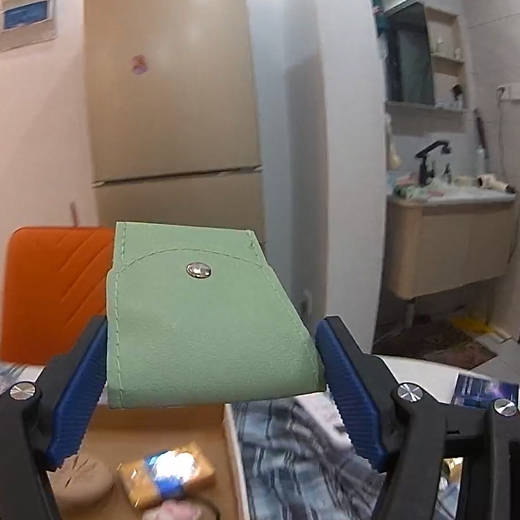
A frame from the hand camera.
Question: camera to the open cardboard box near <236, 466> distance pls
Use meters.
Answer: 0.274 meters

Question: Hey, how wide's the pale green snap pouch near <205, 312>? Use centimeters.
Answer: 7.0 centimeters

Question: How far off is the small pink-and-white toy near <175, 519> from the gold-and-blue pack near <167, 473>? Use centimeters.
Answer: 6.0 centimeters

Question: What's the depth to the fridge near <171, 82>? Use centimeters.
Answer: 99.0 centimeters

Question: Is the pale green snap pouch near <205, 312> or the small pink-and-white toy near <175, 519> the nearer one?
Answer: The pale green snap pouch

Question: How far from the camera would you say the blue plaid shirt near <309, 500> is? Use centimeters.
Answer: 24.4 centimeters

